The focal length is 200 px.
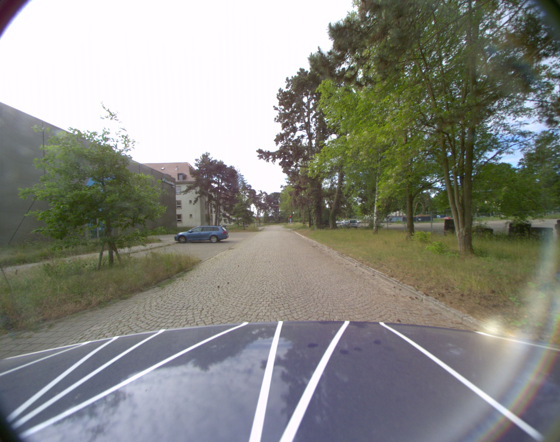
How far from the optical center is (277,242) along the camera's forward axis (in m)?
15.8

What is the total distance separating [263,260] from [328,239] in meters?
6.23

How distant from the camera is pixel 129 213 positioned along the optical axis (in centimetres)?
644

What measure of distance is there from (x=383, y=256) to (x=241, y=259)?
5.98 m

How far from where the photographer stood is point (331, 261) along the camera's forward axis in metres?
8.60

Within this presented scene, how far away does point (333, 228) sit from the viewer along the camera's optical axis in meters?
24.6

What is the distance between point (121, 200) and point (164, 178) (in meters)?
30.5

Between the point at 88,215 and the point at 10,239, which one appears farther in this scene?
the point at 10,239

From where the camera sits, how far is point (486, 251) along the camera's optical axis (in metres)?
7.36

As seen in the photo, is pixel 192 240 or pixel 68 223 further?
pixel 192 240

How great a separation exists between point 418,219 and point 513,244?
158 feet

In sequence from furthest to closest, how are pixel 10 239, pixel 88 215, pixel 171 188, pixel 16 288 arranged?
1. pixel 171 188
2. pixel 10 239
3. pixel 88 215
4. pixel 16 288

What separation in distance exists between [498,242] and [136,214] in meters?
14.8

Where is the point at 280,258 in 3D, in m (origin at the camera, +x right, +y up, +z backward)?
(-0.02, -1.64, -9.11)

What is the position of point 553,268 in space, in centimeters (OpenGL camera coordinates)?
(660, -109, -477)

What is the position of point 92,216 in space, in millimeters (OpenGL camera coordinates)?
(-6379, 232, -6640)

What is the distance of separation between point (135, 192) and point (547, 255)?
14224 millimetres

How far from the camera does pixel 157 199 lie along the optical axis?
647cm

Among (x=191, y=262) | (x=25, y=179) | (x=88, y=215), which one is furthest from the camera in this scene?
(x=25, y=179)

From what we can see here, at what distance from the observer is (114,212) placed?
6.18 metres

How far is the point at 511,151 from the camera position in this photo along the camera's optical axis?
566 cm

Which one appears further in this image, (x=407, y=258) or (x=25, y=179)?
(x=25, y=179)

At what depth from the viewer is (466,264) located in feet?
18.8
